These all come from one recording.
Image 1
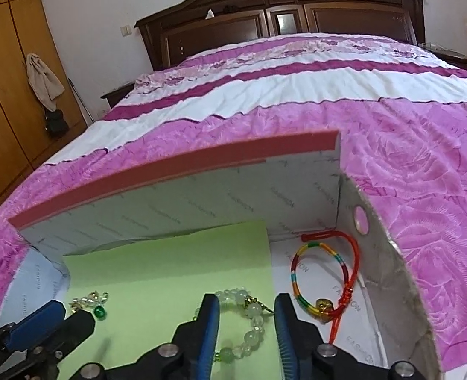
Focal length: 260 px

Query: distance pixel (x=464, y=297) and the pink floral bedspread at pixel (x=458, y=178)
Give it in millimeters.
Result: The distance is about 128 mm.
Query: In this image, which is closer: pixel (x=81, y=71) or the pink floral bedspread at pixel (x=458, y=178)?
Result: The pink floral bedspread at pixel (x=458, y=178) is closest.
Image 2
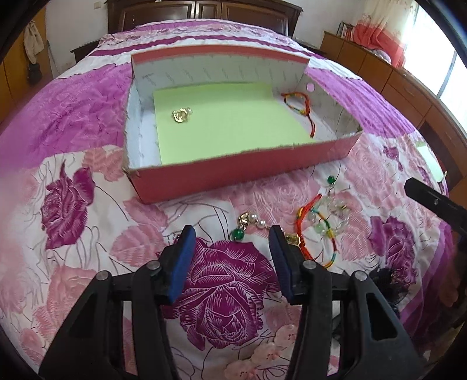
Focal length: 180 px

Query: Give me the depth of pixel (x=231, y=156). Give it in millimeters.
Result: Pixel (x=231, y=156) sits about 124 mm away.
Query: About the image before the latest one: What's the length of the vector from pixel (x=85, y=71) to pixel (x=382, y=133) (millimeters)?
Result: Around 2412 mm.
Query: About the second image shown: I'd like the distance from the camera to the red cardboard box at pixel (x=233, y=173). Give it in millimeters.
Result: It's 145 mm away.
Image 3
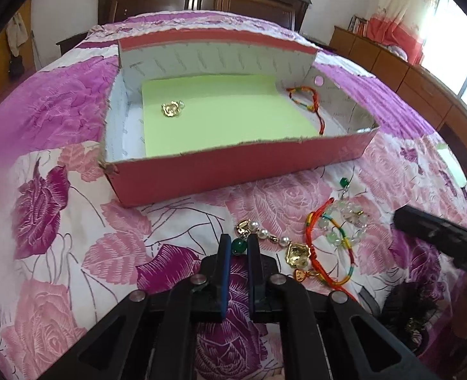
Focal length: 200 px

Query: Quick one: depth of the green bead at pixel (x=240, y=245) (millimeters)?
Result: It's 121 mm away.
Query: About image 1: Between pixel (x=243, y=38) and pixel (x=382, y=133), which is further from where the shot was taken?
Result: Pixel (x=243, y=38) is the more distant one.
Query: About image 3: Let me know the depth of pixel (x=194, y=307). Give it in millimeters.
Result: Its depth is about 65 mm.
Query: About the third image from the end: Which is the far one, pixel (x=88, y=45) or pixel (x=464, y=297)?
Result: Pixel (x=88, y=45).
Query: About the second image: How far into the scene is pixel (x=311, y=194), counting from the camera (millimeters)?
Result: I'd say 170 mm.
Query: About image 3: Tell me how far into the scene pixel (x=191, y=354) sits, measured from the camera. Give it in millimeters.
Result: It's roughly 44 mm from the lens.
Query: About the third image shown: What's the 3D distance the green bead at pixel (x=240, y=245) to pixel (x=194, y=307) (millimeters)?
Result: Around 61 mm.
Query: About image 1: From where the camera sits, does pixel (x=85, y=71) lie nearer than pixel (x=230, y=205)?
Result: no
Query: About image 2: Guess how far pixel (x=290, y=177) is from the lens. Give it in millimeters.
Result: Maybe 180 mm.
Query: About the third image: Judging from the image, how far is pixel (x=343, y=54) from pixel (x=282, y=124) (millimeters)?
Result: Close to 2267 mm.
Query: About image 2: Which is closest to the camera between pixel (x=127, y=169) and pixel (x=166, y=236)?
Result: Pixel (x=127, y=169), by the look of it.
